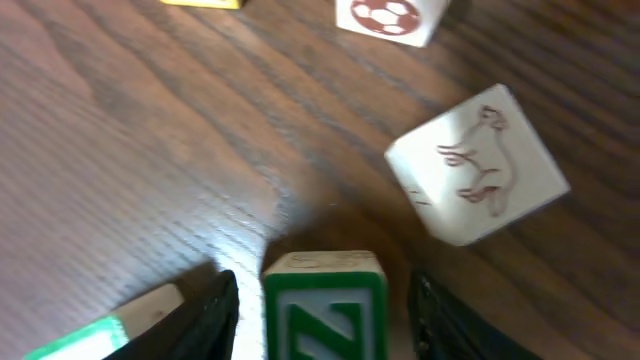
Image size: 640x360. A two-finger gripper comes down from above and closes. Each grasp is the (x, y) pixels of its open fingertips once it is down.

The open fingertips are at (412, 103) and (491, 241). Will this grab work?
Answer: Yes

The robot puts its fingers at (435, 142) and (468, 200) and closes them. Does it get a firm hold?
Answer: No

